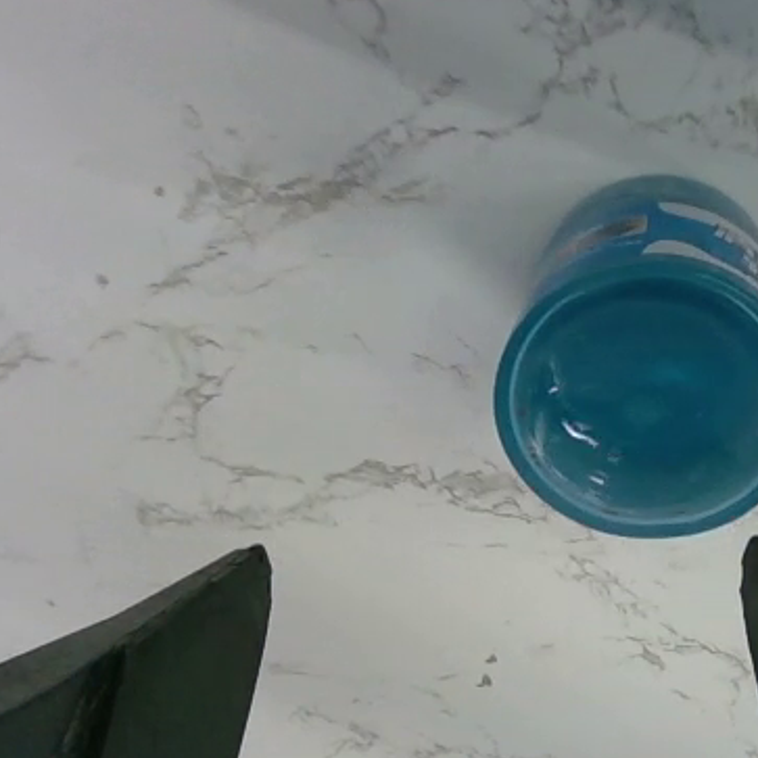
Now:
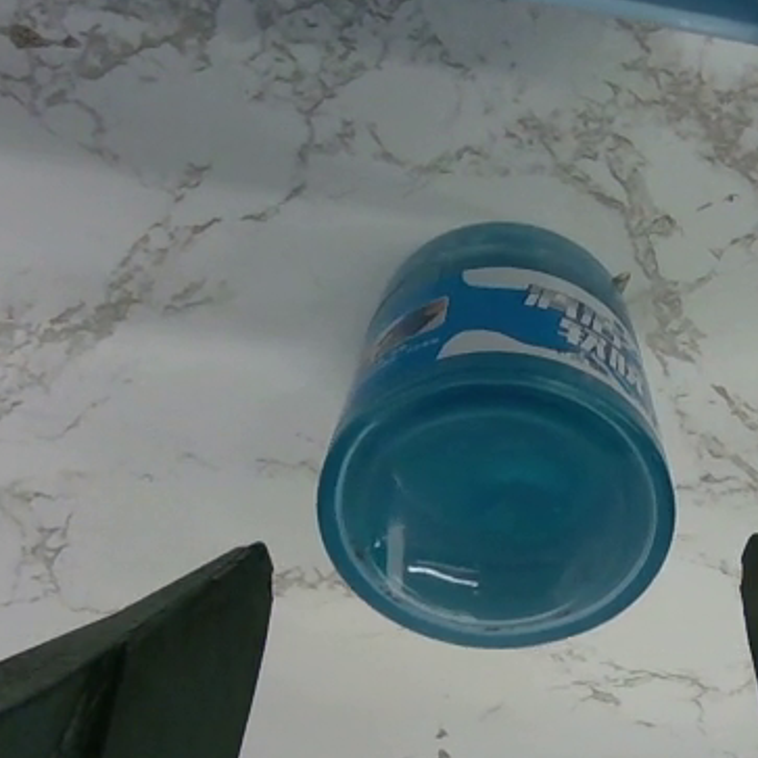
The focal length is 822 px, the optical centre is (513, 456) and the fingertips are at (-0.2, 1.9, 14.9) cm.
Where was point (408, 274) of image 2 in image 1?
[601, 200]
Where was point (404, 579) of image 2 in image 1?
[544, 450]
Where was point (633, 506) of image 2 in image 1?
out of view
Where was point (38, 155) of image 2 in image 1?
[321, 38]
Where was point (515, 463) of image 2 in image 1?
[682, 361]
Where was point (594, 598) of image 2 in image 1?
[707, 505]
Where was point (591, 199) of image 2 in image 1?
out of view
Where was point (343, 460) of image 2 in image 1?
[537, 322]
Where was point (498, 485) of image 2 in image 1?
[657, 378]
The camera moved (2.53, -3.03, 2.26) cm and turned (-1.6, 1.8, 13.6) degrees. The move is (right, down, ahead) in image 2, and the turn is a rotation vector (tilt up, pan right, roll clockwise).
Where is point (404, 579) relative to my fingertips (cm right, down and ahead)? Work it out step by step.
In image 1: (544, 450)
Lens distortion: small
Without the rotation = (544, 450) rotated by (1.6, -1.8, -13.6) degrees = (513, 423)
Parallax in y = 423 - 579 = -156 px
Pixels from centre = 423 - 456 = -33 px
Depth = (focal length * move down - pixels from centre * move ahead) / parallax = (822 * (-3.03) - (-33) * 2.26) / (-156) = (-2490.66 - (-74.58)) / (-156) = -2416.08 / (-156) = 15.5 cm
Right of the camera = (x - centre x) * depth / focal length = (404 - 513) * 15.5 / 822 = -2.1 cm
Down from the camera = (y - centre y) * depth / focal length = (579 - 456) * 15.5 / 822 = 2.3 cm
From the fingertips = (right, down, depth) - fingertips = (-2.1, 2.3, 15.5) - (-0.2, 1.9, 14.9) = (-1.9, 0.4, 0.6) cm
Between the fingers? yes
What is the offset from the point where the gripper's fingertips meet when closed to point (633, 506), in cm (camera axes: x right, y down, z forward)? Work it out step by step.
In image 1: out of view, so can't triangulate
Depth by eye ~ 14.4 cm
Right of the camera = (x - centre x) * depth / focal length = (633 - 513) * 14.4 / 822 = 2.1 cm
Down from the camera = (y - centre y) * depth / focal length = (506 - 456) * 14.4 / 822 = 0.9 cm
From the fingertips = (right, down, depth) - fingertips = (2.1, 0.9, 14.4) - (-0.2, 1.9, 14.9) = (2.3, -1.0, -0.5) cm
Between the fingers? maybe
